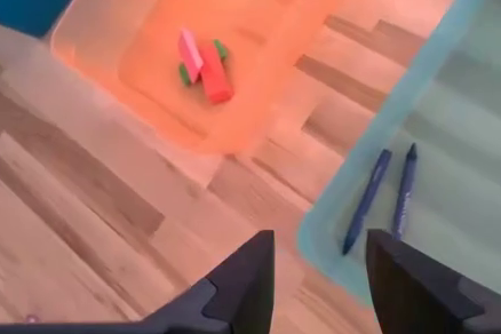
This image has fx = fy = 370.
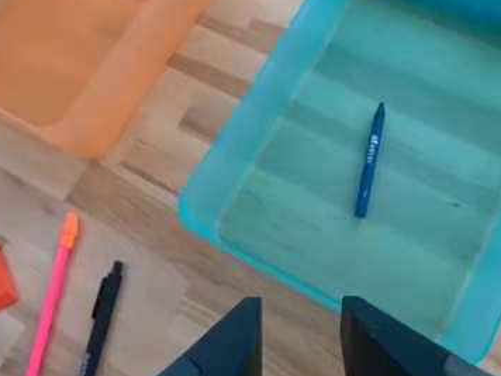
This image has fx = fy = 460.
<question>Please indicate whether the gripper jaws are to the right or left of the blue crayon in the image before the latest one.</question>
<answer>Left</answer>
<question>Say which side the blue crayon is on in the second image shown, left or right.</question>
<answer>Right</answer>
